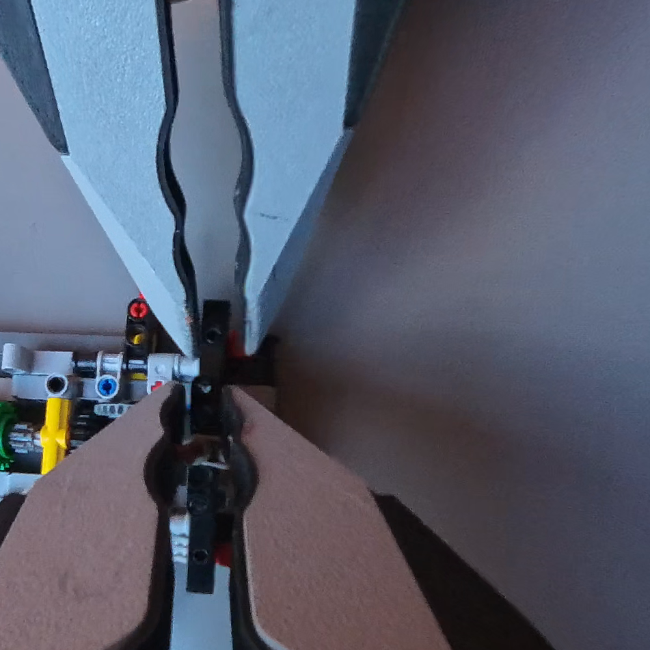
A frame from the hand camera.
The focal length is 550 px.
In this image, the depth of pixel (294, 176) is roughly 138 mm.
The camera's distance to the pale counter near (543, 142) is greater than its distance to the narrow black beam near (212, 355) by 68 mm.
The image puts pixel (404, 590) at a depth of 76 mm.
